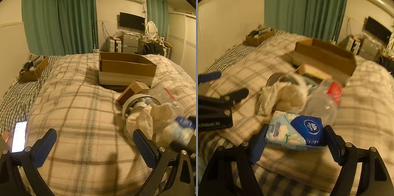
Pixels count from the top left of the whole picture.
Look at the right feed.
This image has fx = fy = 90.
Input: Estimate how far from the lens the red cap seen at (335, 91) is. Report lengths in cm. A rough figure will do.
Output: 15 cm
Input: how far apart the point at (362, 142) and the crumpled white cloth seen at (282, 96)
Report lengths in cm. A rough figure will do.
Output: 15 cm
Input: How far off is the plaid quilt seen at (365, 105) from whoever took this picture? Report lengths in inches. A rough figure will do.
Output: 6 in
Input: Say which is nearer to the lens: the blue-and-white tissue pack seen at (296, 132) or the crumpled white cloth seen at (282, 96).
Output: The blue-and-white tissue pack
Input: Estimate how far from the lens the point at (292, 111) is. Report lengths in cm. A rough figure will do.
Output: 14 cm
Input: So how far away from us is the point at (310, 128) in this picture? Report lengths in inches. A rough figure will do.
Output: 4 in
